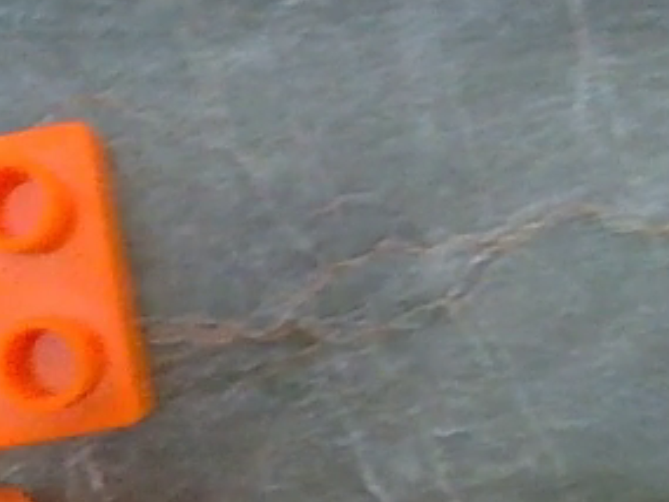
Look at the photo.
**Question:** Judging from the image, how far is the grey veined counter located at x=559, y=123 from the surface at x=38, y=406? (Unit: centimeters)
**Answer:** About 6 cm

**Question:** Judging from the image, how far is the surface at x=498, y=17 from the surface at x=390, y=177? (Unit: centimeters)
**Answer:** About 2 cm

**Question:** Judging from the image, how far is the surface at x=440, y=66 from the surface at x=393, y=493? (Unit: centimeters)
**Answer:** About 5 cm

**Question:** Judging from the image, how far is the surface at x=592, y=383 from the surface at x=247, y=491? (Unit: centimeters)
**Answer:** About 4 cm

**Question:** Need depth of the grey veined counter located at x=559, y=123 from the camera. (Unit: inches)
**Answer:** About 4 in

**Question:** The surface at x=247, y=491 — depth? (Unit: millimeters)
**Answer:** About 100 mm

